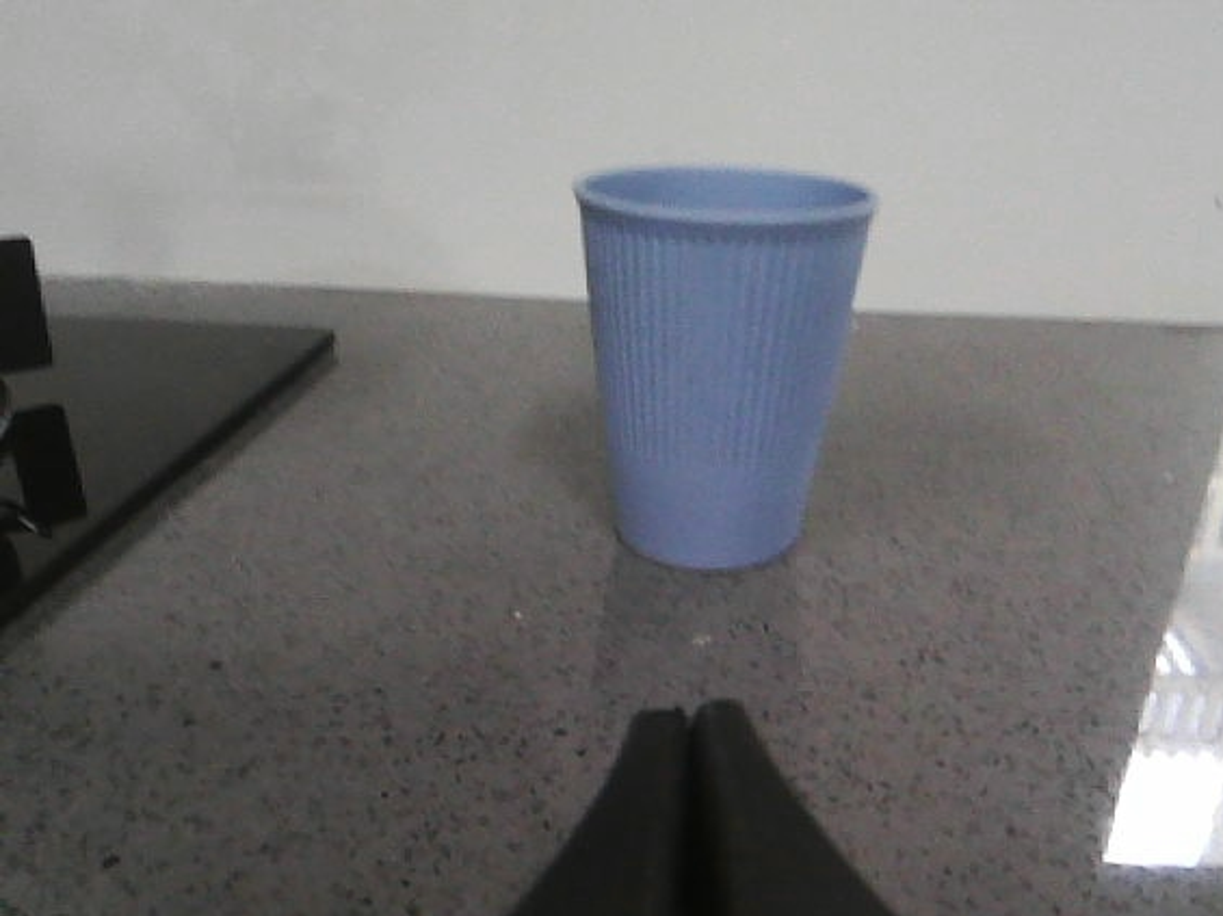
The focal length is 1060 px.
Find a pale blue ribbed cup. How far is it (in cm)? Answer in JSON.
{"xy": [721, 367], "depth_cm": 27.1}
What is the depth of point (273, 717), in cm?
24.2
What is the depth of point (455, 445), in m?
0.391
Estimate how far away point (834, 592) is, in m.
0.302
